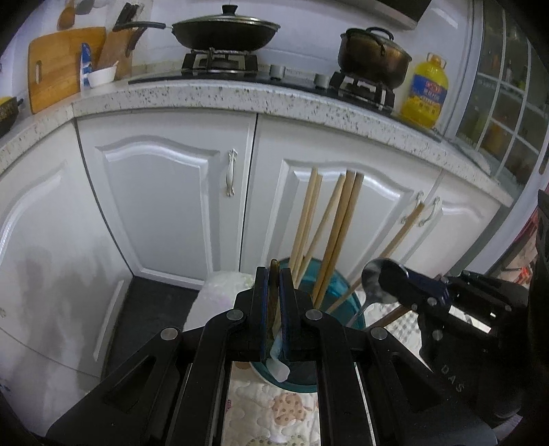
**Question:** From where the camera stands, is the metal spoon near (373,284) or the white cabinet doors near (164,205) closer? Reply in plain English.
**Answer:** Of the metal spoon near (373,284) and the white cabinet doors near (164,205), the camera is closer to the metal spoon.

**Question:** From where the camera stands, is the yellow oil bottle near (425,91) or the speckled countertop near (240,96) closer? Reply in plain English.
**Answer:** Of the yellow oil bottle near (425,91) and the speckled countertop near (240,96), the camera is closer to the speckled countertop.

**Question:** From where the camera stands, is the pot near (372,57) or the spot at pixel (211,293) closer? Reply in plain English.
**Answer:** Of the pot near (372,57) and the spot at pixel (211,293), the camera is closer to the spot at pixel (211,293).

**Question:** From where the camera stands, is the spot at pixel (365,342) or the spot at pixel (189,106) closer? Reply in plain English.
**Answer:** Of the spot at pixel (365,342) and the spot at pixel (189,106), the camera is closer to the spot at pixel (365,342).

**Question:** From where the camera stands, is the spot at pixel (293,273) or the spot at pixel (270,138) closer? Reply in plain English.
**Answer:** Of the spot at pixel (293,273) and the spot at pixel (270,138), the camera is closer to the spot at pixel (293,273).

**Question:** From where the camera stands, is the spot at pixel (414,252) or the spot at pixel (299,140) closer? Reply in plain English.
**Answer:** Of the spot at pixel (414,252) and the spot at pixel (299,140), the camera is closer to the spot at pixel (299,140).

